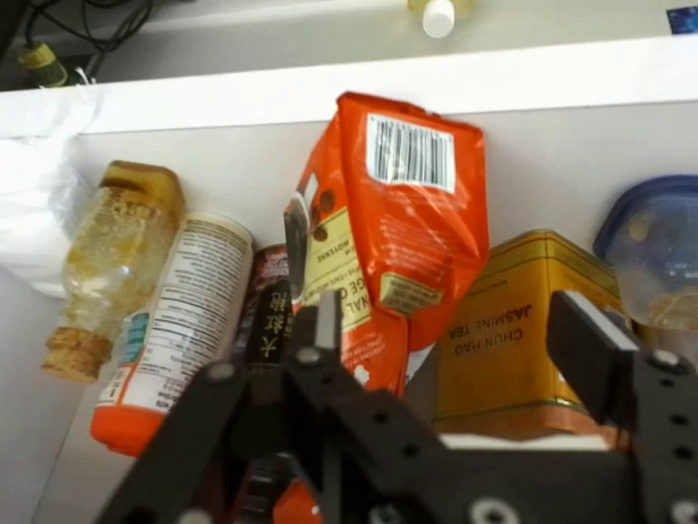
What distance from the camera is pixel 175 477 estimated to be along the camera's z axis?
0.09 m

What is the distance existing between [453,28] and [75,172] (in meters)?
0.40

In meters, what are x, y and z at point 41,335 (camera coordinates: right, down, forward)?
(-0.215, 0.051, 0.371)

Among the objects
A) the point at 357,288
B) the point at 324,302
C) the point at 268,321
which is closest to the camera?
the point at 324,302

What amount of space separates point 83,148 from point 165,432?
24.5 centimetres

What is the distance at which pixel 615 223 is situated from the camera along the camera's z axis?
278 mm

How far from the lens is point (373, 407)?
98 millimetres

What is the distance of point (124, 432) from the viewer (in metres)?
0.27

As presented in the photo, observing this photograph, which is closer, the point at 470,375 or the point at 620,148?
the point at 620,148

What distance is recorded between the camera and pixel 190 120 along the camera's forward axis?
27.4cm

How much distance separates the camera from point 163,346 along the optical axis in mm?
286

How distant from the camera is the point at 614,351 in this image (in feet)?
0.43

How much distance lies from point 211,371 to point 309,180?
14.3 centimetres

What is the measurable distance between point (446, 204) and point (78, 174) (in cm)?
21.0

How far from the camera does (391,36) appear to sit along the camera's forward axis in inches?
22.88

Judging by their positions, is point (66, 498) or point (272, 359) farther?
point (66, 498)

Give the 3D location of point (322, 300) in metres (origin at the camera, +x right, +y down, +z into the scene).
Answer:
(-0.008, 0.011, 0.154)

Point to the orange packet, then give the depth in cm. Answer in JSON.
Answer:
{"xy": [429, 232], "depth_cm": 21.3}

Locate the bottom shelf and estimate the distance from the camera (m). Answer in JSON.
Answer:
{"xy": [571, 79], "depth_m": 0.231}
